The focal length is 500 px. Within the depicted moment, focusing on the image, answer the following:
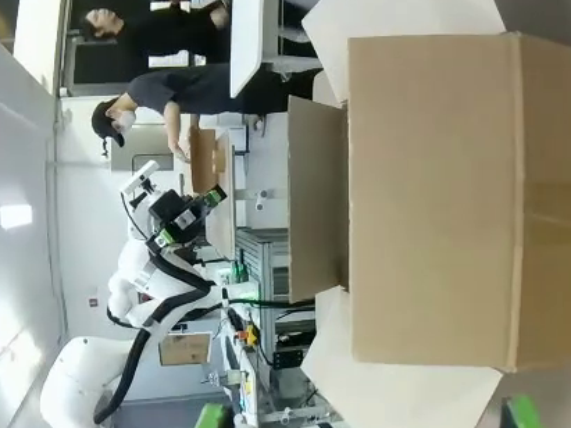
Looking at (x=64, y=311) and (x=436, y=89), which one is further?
(x=64, y=311)

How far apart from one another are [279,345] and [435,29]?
218.9 centimetres

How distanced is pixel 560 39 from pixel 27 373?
4081 millimetres

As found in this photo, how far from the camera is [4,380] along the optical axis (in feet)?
9.876

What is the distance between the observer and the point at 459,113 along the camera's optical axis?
350 mm

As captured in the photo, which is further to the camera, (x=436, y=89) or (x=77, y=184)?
(x=77, y=184)

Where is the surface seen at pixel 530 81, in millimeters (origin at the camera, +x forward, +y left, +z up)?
(318, -170, 98)

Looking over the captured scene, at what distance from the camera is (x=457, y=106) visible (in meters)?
0.350

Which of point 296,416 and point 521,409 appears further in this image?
point 296,416

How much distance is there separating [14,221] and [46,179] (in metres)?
0.985

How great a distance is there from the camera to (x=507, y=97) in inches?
12.73

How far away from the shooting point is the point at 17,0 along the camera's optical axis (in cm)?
431.6

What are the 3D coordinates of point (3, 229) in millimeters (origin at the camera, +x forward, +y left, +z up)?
(3350, 2112, -75)

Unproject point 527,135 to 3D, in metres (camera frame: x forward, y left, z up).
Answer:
(0.319, -0.166, 0.058)

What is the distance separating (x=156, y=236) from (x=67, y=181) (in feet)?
14.170

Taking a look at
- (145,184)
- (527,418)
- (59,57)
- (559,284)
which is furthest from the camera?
(59,57)

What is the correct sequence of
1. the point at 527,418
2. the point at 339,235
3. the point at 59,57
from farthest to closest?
1. the point at 59,57
2. the point at 339,235
3. the point at 527,418

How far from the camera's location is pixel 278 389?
8.319ft

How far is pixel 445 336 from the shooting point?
36.1 centimetres

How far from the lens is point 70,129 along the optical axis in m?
4.616

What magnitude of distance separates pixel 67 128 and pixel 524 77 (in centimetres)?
493.6

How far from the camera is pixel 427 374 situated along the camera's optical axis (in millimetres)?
410

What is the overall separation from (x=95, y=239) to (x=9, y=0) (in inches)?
104.95
